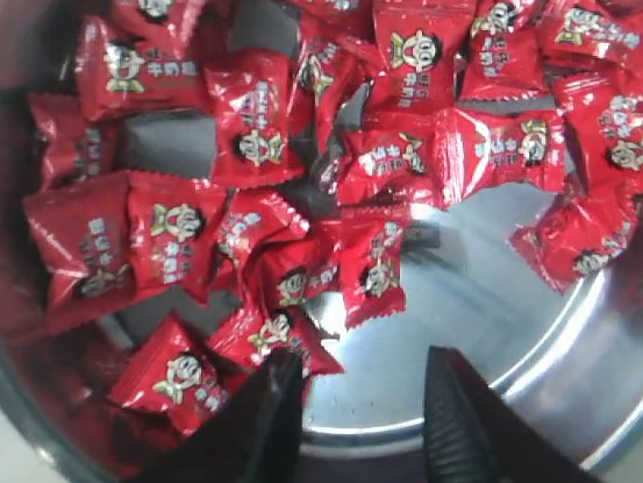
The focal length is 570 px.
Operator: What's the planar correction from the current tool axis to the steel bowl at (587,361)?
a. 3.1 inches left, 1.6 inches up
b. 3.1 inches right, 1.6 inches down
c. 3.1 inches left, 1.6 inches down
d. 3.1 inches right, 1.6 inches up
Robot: b.
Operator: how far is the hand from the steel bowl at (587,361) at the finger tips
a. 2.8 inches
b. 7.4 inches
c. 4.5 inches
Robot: c.
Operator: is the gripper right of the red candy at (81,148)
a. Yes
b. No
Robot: a.
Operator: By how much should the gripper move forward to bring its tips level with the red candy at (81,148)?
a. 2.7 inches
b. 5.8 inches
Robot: a.
